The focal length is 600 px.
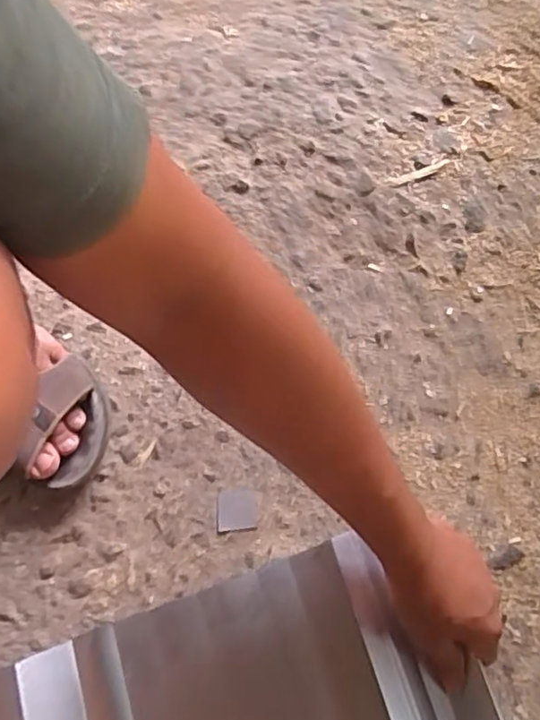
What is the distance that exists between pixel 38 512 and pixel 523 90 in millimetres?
638

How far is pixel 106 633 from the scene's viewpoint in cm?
51.9

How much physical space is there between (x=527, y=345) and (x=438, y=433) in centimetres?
12.2

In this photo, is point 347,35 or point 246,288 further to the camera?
point 347,35

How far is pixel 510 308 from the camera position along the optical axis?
56.2 cm

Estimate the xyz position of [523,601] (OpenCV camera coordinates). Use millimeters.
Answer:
(212, 196, 502)

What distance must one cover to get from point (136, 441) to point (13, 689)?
19.4 centimetres

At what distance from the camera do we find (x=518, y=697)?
0.487 m

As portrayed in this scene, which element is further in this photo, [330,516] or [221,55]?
[221,55]

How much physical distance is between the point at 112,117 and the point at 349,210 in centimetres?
41.3

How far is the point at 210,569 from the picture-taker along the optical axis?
525 millimetres

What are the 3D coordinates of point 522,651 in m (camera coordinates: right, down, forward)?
(0.206, 0.231, 0.493)

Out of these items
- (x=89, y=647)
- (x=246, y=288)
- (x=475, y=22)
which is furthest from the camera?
(x=475, y=22)

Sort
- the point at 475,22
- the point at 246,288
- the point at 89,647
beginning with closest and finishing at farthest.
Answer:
1. the point at 246,288
2. the point at 89,647
3. the point at 475,22

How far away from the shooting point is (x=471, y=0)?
2.127 feet

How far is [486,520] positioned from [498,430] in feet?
0.259

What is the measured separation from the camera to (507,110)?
0.609 m

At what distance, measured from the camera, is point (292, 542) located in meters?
0.526

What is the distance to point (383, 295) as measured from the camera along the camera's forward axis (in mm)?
581

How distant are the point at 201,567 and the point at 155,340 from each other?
0.284m

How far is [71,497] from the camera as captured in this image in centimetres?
54.8

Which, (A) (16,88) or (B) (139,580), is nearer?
(A) (16,88)

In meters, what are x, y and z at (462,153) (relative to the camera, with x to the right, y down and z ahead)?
(0.206, -0.220, 0.600)
